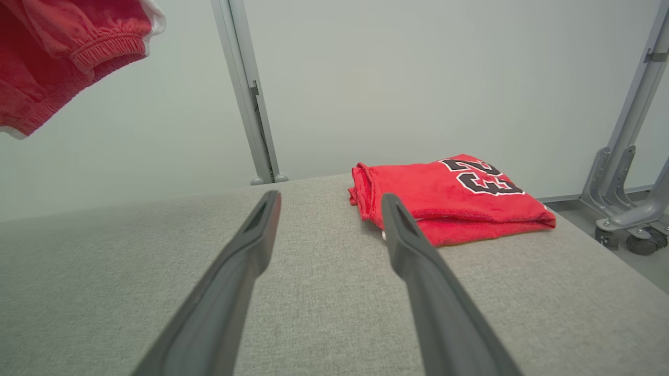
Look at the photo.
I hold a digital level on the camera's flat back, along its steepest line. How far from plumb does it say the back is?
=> 31 degrees.
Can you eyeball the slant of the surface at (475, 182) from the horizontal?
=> 11 degrees.
